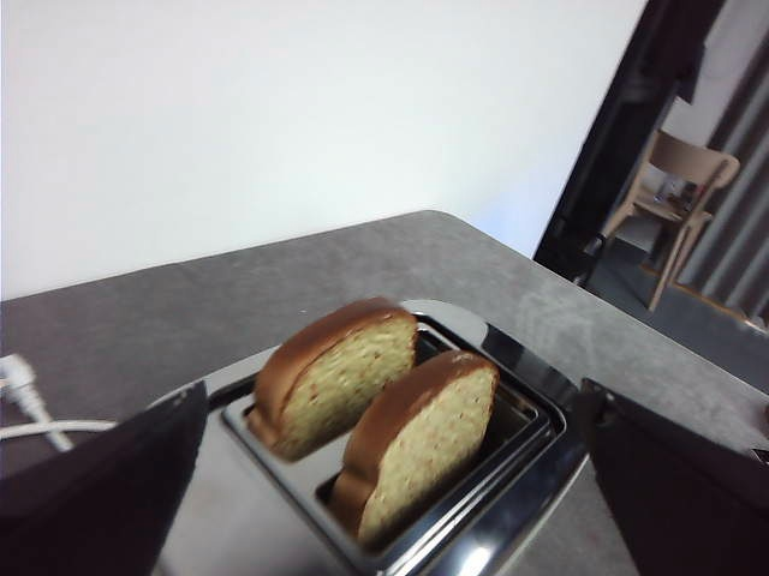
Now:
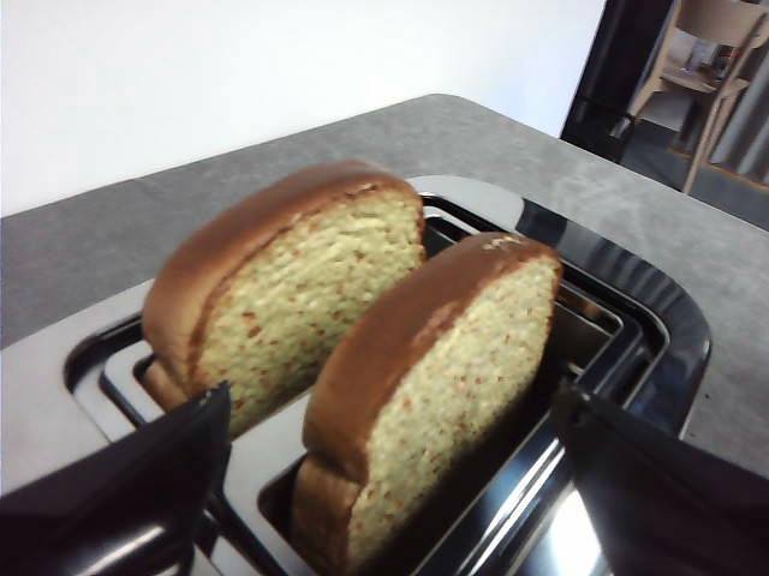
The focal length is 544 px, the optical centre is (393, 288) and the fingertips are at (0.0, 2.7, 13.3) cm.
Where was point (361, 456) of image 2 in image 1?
[376, 470]
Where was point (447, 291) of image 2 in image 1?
[429, 383]
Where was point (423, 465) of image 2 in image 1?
[405, 488]
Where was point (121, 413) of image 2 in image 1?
[237, 437]
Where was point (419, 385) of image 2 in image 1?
[409, 435]
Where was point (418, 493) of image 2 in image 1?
[399, 508]
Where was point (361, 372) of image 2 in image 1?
[380, 423]
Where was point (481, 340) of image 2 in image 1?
[445, 414]
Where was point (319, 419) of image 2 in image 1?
[355, 447]
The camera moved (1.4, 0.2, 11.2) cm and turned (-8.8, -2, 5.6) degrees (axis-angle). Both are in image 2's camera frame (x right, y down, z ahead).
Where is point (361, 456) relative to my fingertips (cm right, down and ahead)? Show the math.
Match in image 1: (376, 470)
Lens distortion: small
With the camera's turn undone = (376, 470) rotated by (8.8, 2, -5.6) degrees = (408, 381)
Disparity in y = 381 - 456 = -75 px
Pixels from centre = 381 - 288 = 93 px
Depth = (focal length × move down - pixels from centre × move ahead) / disparity = (544 × 0.2 - 93 × 11.2) / (-75) = (108.8 - 1041.6) / (-75) = -932.8 / (-75) = 12.4 cm
Right of the camera = (x - centre x) × depth / focal length = (361 - 393) × 12.4 / 544 = -0.7 cm
Down from the camera = (y - centre y) × depth / focal length = (456 - 288) × 12.4 / 544 = 3.8 cm
Offset = (right, down, depth) - fingertips = (-0.7, 3.8, 12.4) - (0.0, 2.7, 13.3) = (-0.7, 1.1, -0.9) cm
Is that point where the fingertips would close? yes
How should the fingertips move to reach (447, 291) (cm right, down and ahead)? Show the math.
Match in image 1: (429, 383)
Lens distortion: small
With the camera's turn undone = (429, 383) rotated by (8.8, 2, -5.6) degrees = (452, 294)
Disparity in x = 452 - 447 = 5 px, too small to triangulate
Estimated depth ≈ 13.0 cm
Right of the camera = (x - centre x) × depth / focal length = (447 - 393) × 13.0 / 544 = 1.3 cm
Down from the camera = (y - centre y) × depth / focal length = (291 - 288) × 13.0 / 544 = 0.1 cm
Offset = (right, down, depth) - fingertips = (1.3, 0.1, 13.0) - (0.0, 2.7, 13.3) = (1.3, -2.6, -0.3) cm
Is that point where the fingertips would close? no
